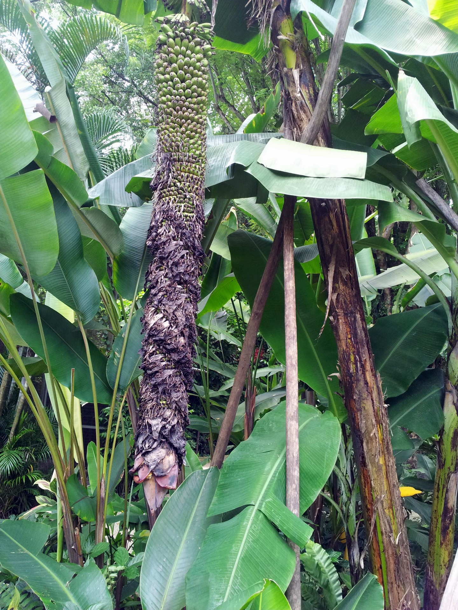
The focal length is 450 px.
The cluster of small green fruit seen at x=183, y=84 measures 0.17 metres across.
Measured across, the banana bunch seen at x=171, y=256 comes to 0.17 metres.
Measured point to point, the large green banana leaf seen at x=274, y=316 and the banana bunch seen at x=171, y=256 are 0.67 metres apart.
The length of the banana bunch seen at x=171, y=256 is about 1.62 metres.
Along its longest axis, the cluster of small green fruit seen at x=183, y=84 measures 0.52 metres.
